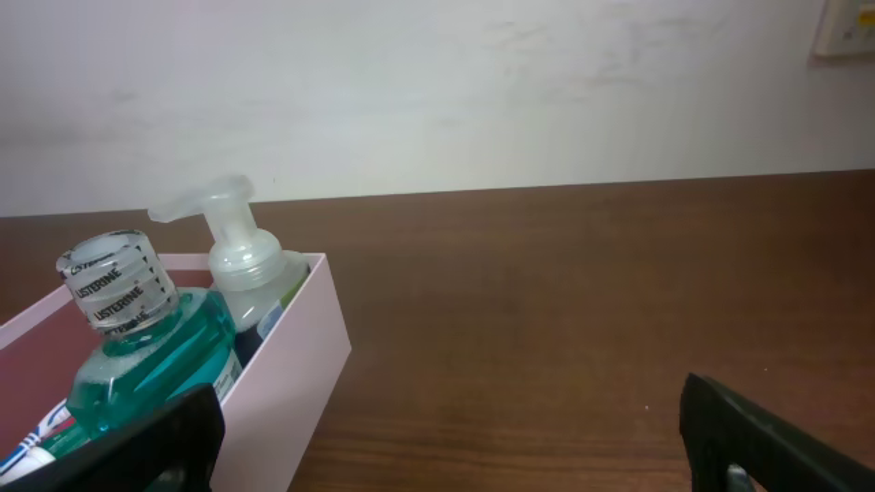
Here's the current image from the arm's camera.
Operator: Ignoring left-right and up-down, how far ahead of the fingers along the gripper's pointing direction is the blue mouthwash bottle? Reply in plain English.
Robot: 0.082 m ahead.
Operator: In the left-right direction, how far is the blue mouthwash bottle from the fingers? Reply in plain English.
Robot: Close to 0.115 m to the left.
